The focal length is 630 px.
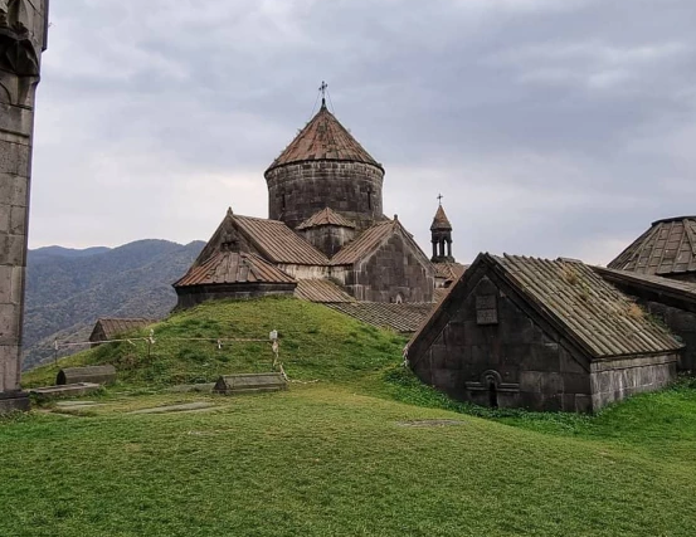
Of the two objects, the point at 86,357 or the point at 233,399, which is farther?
the point at 86,357

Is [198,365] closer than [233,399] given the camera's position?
No

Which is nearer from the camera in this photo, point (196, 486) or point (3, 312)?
point (196, 486)

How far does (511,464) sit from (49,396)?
7578mm

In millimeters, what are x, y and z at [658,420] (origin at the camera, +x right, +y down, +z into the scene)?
(4399, 2149, 9047)

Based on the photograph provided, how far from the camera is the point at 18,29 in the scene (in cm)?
861

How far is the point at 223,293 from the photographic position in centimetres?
1837

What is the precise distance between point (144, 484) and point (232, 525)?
45.4 inches

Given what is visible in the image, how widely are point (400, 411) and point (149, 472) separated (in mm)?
4136

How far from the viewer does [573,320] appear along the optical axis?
10.2 metres

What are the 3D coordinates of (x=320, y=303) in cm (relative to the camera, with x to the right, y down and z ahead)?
(-91, 114, 2056)

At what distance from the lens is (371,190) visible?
25.6m

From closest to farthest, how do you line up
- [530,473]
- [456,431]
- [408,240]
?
[530,473] < [456,431] < [408,240]

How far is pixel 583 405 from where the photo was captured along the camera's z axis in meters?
9.36

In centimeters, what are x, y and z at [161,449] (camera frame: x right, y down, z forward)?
(-186, 180, 633)

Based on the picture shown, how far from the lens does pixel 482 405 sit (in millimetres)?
10680

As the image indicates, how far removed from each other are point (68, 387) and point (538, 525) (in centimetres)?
854

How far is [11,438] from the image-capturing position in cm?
693

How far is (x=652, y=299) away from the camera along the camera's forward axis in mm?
12326

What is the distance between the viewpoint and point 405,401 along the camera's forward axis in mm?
10797

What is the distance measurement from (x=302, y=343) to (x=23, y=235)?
303 inches

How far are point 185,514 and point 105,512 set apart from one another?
621 millimetres

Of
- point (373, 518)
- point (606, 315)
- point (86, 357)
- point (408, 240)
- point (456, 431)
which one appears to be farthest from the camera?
point (408, 240)
